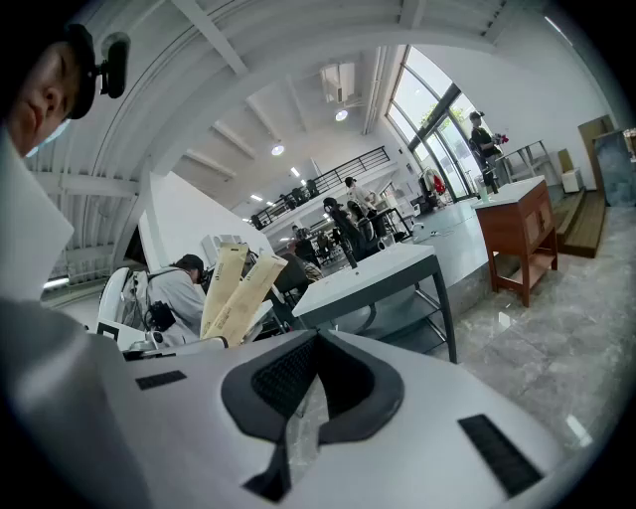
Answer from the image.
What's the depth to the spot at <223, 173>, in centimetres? 552.9
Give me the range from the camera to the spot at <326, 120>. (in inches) 206.1
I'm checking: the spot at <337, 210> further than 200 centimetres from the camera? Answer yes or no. No
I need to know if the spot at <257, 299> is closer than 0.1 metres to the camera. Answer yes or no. No
